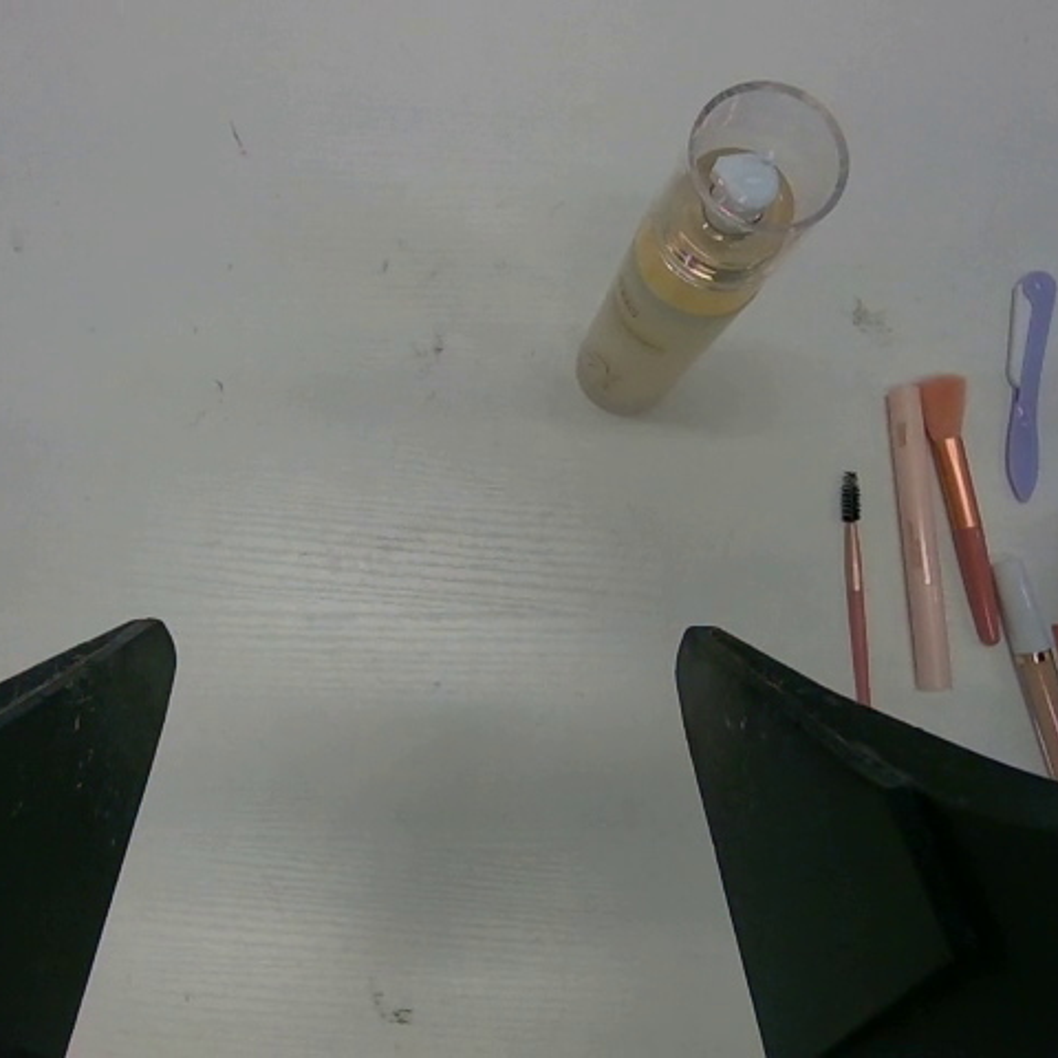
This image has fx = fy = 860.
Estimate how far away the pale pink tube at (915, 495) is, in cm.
36.8
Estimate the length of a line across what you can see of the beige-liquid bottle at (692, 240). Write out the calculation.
Real size ≈ 3.9 cm
Edge pixels: (652, 205), (753, 294)
Size in the image = √((753 - 652)² + (294 - 205)²) = 135 px
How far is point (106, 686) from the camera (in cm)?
12.4
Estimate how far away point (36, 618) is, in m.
0.354
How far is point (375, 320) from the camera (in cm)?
37.6
